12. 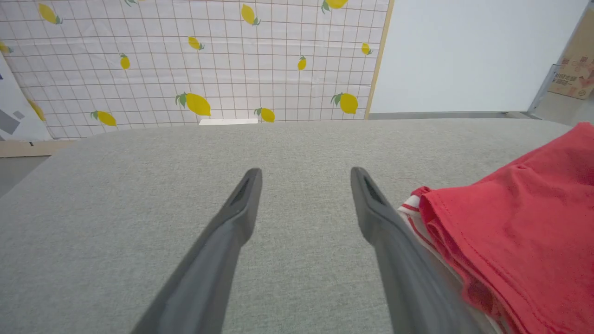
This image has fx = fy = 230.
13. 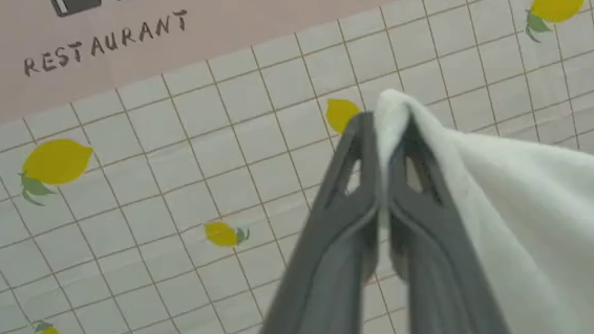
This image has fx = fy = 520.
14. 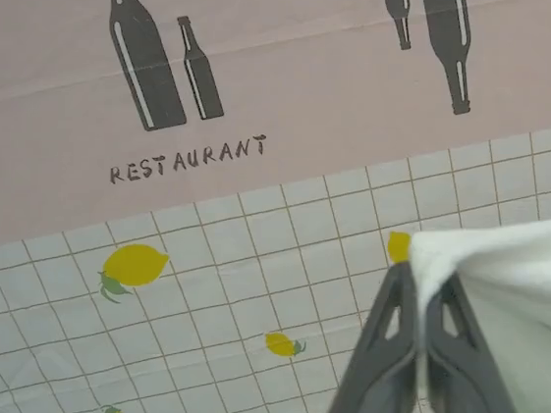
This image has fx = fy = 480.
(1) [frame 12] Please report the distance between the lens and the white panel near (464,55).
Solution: about 1.060m
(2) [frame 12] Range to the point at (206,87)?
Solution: about 0.819m
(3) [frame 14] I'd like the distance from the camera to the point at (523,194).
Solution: about 0.533m
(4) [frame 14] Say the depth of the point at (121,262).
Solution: about 0.606m
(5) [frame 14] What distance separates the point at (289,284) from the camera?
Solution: about 0.592m
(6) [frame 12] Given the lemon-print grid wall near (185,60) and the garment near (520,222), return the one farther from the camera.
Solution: the lemon-print grid wall
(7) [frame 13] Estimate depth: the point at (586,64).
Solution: about 0.579m
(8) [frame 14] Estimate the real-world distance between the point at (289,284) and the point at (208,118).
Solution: about 0.210m
